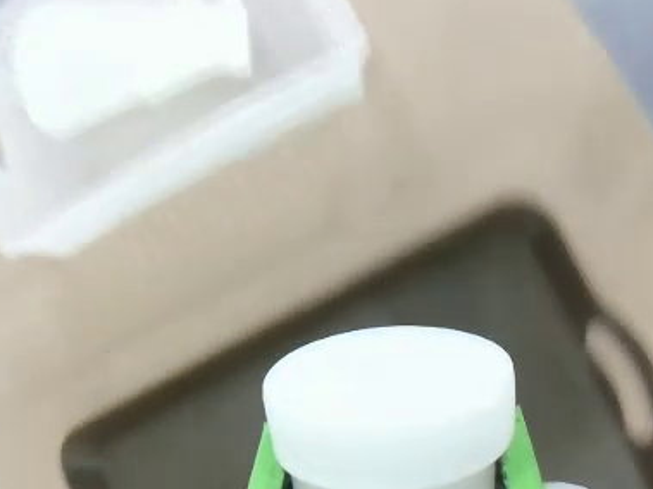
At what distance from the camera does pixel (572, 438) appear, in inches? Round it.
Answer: 15 inches.
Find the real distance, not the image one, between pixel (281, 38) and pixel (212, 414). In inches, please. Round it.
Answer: 11 inches.
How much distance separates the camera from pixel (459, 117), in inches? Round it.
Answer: 17 inches.
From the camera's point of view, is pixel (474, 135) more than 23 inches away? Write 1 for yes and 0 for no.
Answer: 0
